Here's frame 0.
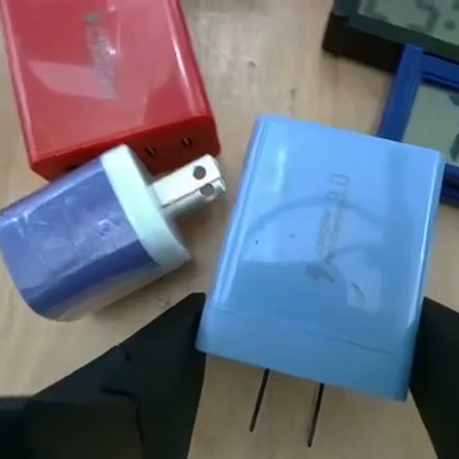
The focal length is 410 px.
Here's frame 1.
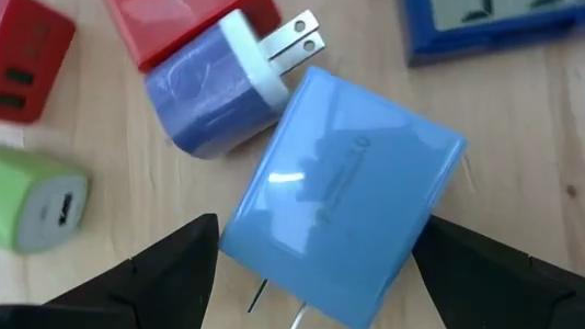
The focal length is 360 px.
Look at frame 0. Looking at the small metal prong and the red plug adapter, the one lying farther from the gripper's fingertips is the red plug adapter.
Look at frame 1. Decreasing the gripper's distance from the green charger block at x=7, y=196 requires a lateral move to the left.
